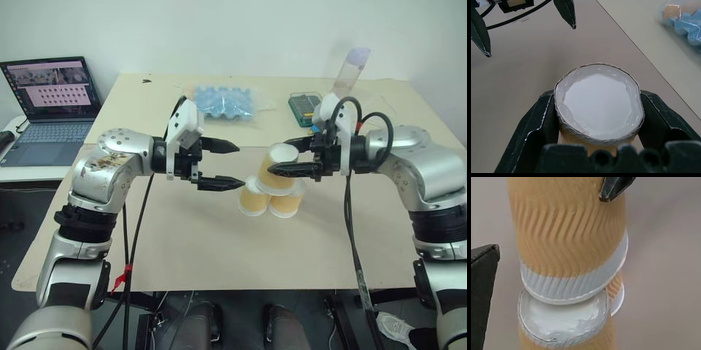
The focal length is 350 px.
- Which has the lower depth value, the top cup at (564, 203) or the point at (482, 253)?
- the point at (482, 253)
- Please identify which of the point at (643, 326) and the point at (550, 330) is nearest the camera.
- the point at (550, 330)
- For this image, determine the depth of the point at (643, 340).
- 27.0 centimeters
